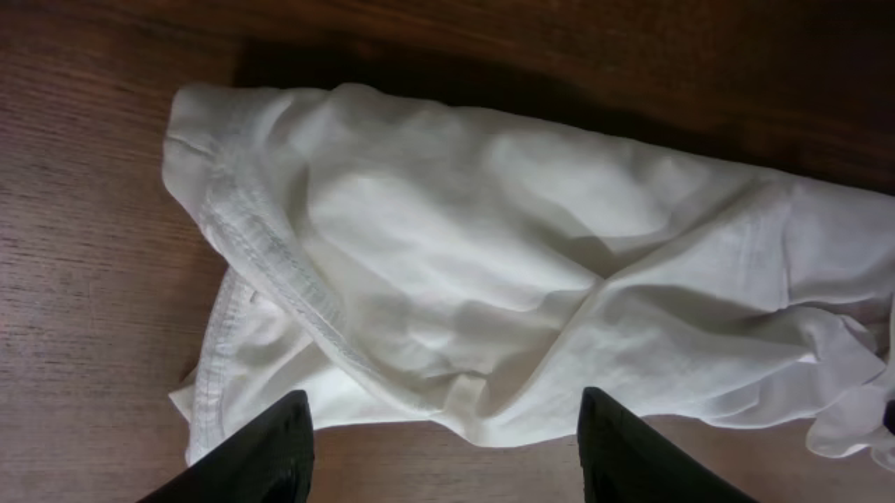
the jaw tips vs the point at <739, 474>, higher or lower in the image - Higher.
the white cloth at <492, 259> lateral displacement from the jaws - Right: 1.5 cm.
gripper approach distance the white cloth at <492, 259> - 6.2 cm.
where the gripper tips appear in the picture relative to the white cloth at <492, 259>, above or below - Below.
